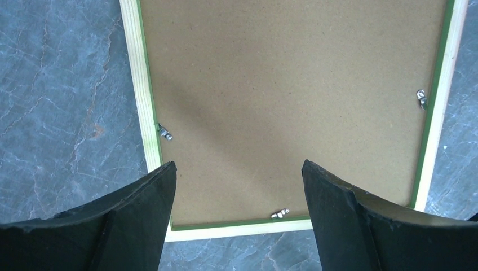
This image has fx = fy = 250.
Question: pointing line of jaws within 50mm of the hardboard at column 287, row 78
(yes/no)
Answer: no

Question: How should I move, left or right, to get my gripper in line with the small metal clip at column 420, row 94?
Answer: right

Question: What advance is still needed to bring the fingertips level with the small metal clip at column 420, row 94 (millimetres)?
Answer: 132

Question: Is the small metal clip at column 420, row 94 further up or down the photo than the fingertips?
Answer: up

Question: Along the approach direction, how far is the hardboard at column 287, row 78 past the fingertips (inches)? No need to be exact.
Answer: 5

